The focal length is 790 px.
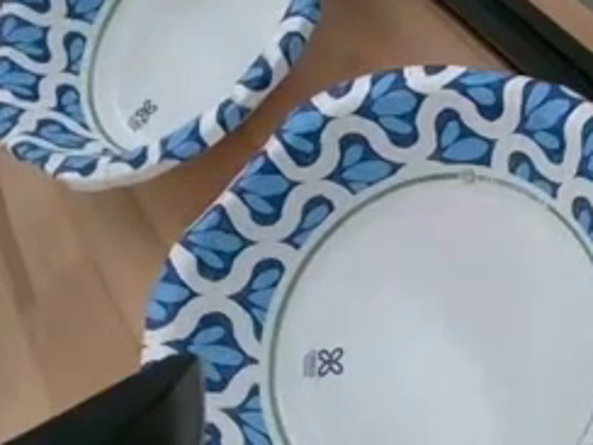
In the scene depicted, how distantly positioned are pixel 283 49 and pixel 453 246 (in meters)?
0.102

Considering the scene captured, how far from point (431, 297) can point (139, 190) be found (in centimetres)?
16.3

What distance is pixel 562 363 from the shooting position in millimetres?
243

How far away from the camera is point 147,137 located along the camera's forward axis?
1.277 ft

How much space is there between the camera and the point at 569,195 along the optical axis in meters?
0.248

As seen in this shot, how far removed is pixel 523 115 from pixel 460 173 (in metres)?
0.042

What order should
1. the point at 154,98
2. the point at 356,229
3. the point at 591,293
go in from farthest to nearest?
the point at 154,98 > the point at 356,229 > the point at 591,293

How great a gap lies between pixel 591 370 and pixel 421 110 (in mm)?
107

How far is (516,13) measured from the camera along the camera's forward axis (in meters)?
0.298

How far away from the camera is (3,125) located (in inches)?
14.80

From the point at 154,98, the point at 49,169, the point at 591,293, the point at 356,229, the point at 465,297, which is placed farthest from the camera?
the point at 154,98

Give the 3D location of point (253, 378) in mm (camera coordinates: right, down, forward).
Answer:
(-15, 58, 292)

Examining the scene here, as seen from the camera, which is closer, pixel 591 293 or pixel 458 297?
pixel 591 293

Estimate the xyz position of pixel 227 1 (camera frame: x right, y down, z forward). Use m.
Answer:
(-0.032, -0.108, 0.400)

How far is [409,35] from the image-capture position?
33.6cm

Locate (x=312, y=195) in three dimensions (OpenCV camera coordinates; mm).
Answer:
(7, -10, 302)

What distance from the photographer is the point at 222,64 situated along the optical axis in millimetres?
384

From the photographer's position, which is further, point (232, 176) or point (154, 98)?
point (154, 98)

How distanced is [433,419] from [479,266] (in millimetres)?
56

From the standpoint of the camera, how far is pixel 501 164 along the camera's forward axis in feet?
0.895

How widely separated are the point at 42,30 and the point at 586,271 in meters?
0.297

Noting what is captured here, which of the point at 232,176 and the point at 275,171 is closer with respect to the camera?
the point at 275,171

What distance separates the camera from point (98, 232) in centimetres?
38.3
